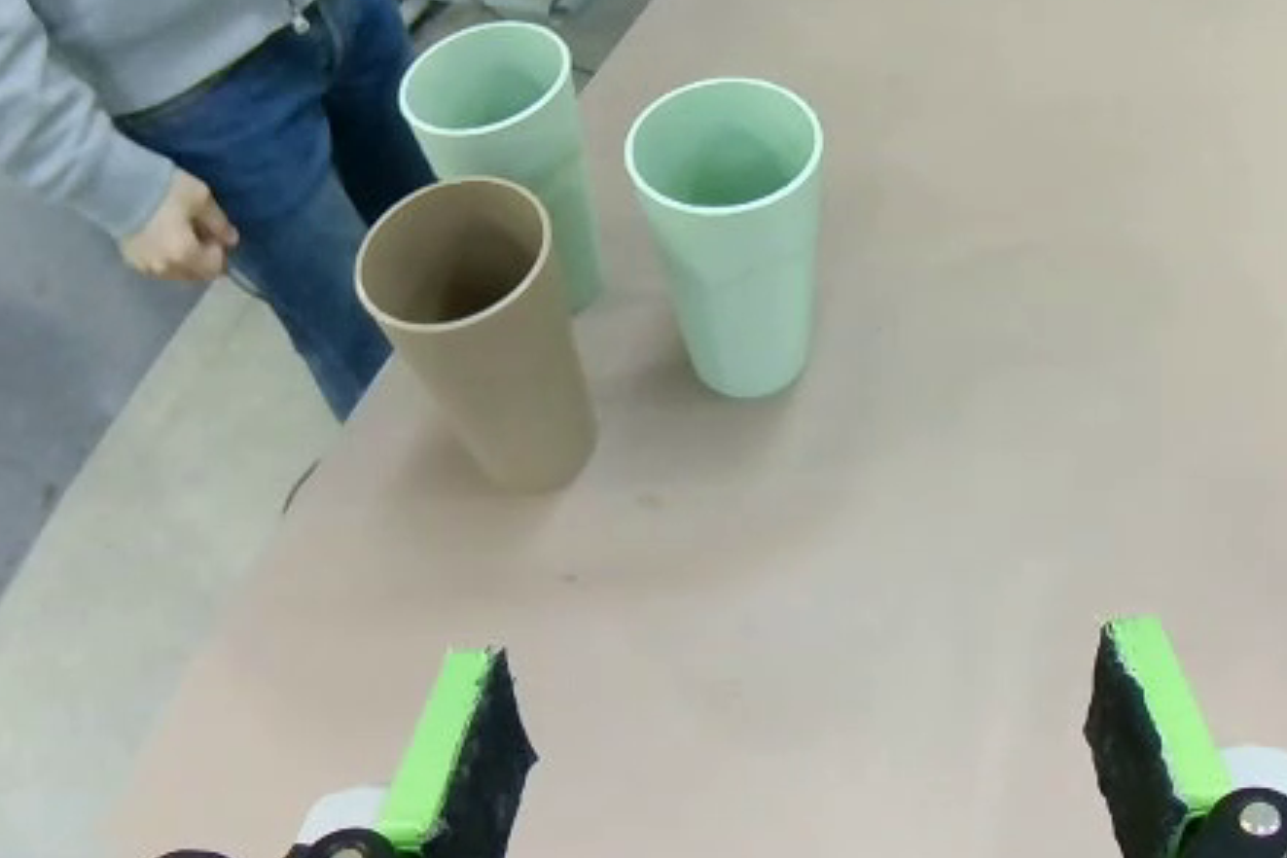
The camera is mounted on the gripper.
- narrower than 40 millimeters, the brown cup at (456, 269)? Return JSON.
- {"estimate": false}
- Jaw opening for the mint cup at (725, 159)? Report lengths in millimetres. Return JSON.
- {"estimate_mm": 74}
